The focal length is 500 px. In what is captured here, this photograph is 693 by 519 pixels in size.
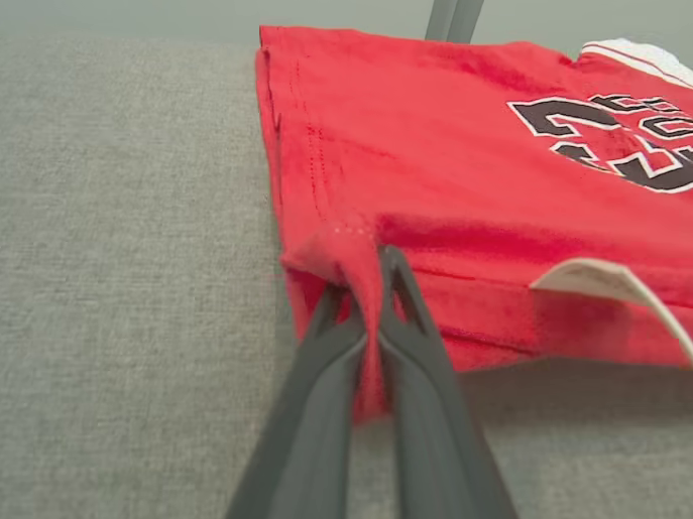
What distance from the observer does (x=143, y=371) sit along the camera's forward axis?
5.84 inches

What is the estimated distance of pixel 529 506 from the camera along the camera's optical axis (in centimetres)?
13.7

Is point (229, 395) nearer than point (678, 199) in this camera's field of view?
Yes

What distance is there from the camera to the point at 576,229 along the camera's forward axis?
17.4 cm

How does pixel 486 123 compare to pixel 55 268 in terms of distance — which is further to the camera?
pixel 486 123

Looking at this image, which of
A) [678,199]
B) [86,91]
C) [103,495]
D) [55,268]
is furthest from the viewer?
[86,91]

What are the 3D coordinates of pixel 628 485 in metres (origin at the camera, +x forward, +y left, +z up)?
(0.145, -0.084, -0.067)

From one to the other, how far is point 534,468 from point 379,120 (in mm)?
161

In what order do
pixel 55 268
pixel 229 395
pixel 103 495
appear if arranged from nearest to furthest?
pixel 103 495
pixel 229 395
pixel 55 268

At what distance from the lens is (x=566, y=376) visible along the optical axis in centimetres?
16.6

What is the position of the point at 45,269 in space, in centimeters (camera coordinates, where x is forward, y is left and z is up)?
(16.9, 10.3, -0.3)

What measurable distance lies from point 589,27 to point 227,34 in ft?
1.628

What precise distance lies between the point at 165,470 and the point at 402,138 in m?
0.161

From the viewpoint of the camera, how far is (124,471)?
0.130m

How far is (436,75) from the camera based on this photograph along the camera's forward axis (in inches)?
11.30

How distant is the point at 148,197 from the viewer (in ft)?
0.651

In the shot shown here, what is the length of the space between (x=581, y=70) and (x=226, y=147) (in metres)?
0.239

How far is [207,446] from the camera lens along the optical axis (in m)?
0.137

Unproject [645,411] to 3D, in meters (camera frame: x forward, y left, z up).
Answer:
(0.161, -0.099, -0.050)

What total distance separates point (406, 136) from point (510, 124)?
0.211 feet

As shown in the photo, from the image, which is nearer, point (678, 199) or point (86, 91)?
point (678, 199)

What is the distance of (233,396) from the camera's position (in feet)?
0.482

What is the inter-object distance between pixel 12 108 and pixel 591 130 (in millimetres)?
293
